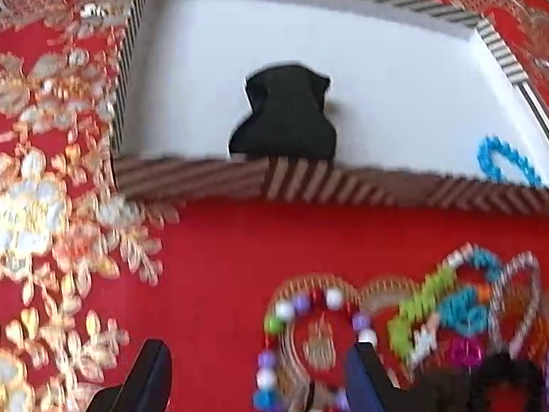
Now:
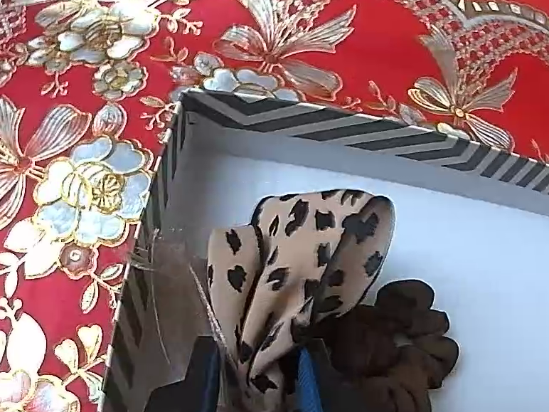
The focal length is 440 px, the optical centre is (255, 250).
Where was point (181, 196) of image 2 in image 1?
[152, 2]
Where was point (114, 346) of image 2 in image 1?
[132, 14]
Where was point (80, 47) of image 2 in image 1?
out of view
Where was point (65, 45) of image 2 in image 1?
out of view
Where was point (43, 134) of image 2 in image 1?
out of view
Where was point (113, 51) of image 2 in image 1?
out of view
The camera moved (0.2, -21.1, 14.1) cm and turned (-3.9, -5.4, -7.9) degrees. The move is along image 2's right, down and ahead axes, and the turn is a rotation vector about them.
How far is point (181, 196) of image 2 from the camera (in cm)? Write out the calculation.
Match in image 1: (152, 2)
Lens distortion: too large to triangulate
Estimated depth ≈ 16.2 cm
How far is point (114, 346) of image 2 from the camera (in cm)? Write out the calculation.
Match in image 1: (132, 14)
Lens distortion: too large to triangulate
Estimated depth ≈ 11.2 cm
